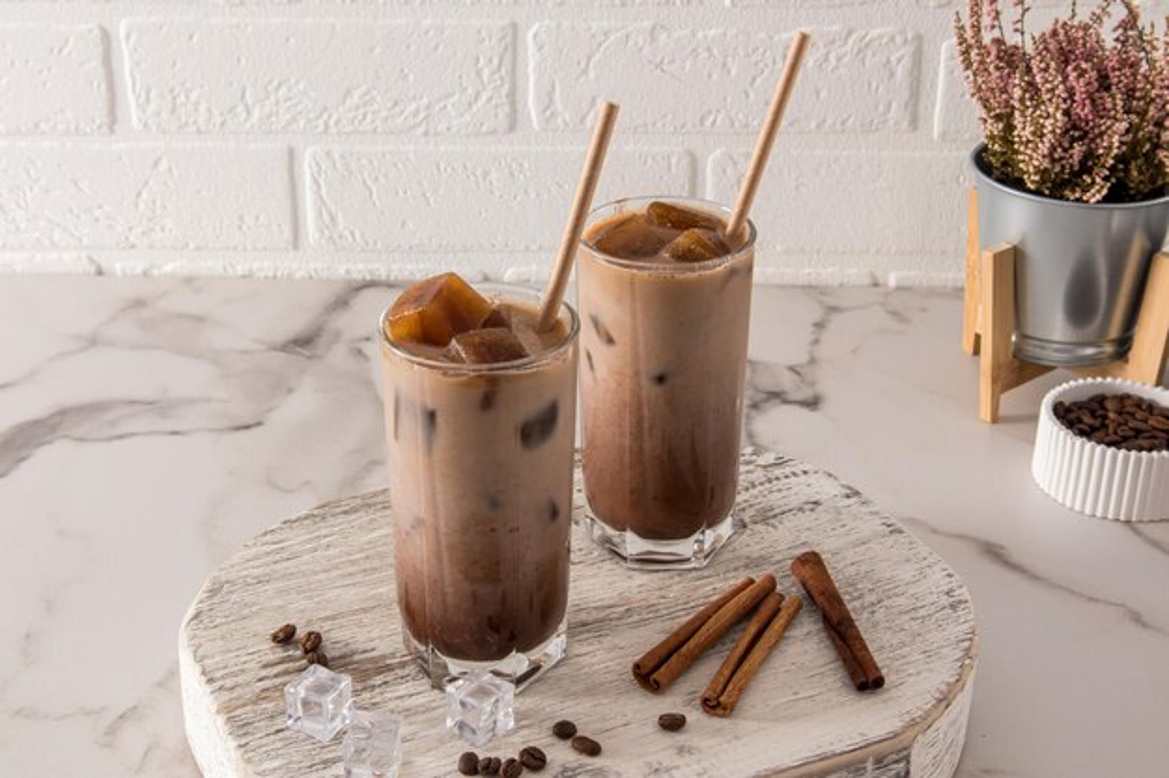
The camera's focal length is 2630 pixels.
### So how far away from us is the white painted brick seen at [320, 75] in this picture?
139.0 cm.

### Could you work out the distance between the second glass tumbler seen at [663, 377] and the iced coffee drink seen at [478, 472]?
11.0 cm.

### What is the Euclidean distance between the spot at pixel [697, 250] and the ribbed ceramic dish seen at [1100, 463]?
27.6 cm.

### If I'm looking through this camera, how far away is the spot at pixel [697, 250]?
100.8 cm.

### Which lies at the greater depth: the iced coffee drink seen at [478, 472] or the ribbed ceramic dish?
The ribbed ceramic dish.

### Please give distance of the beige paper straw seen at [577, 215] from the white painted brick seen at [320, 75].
47.4 cm.

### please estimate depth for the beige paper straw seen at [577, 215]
94.8 cm.

